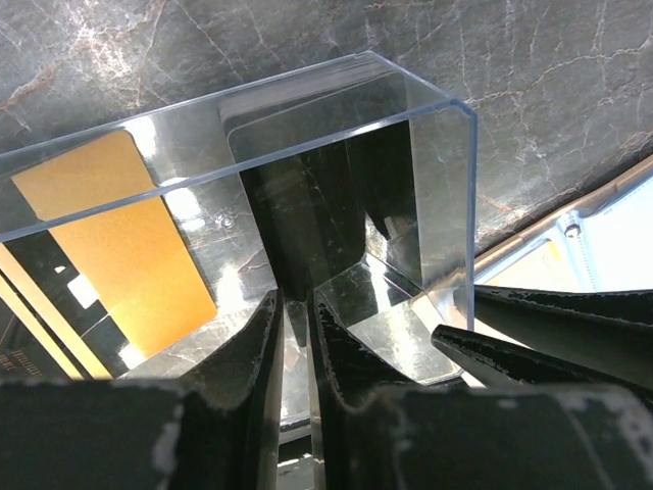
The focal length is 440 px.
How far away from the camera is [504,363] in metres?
0.114

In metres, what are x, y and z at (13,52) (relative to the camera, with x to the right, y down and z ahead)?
(-0.092, -0.056, 0.123)

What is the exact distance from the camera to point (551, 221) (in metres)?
0.203

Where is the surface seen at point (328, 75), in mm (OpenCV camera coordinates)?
(0, -54, 142)

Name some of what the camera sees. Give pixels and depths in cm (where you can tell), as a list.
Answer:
- clear box (434, 204)
- gold card (122, 239): 14.9 cm

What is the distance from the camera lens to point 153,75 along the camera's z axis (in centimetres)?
13.5

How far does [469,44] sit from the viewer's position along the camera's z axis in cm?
15.2

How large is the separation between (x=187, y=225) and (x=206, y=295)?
0.035 meters

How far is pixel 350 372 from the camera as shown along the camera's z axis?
0.081 metres

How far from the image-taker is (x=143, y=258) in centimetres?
15.8

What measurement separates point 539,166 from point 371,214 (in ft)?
0.255

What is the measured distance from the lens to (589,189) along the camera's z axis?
0.200m

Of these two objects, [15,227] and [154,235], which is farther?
[154,235]

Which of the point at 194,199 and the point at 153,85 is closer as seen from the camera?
the point at 153,85

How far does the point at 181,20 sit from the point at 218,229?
0.073 metres

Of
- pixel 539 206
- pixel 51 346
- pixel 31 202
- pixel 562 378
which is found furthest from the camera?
pixel 539 206

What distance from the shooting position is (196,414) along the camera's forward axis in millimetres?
32

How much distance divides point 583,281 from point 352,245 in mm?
134
